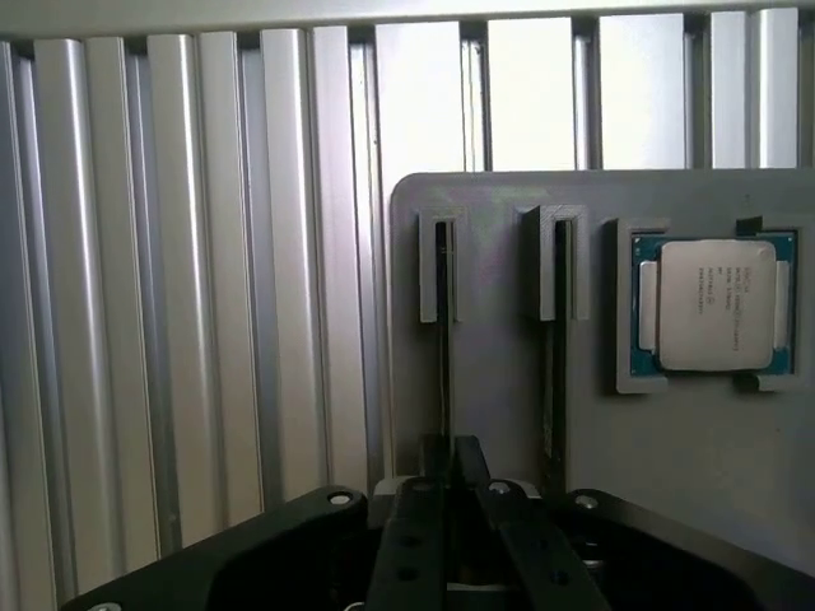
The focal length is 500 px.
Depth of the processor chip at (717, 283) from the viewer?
The processor chip at (717, 283) sits about 16 centimeters away.

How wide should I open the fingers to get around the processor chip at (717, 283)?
Looks like 4 centimeters.

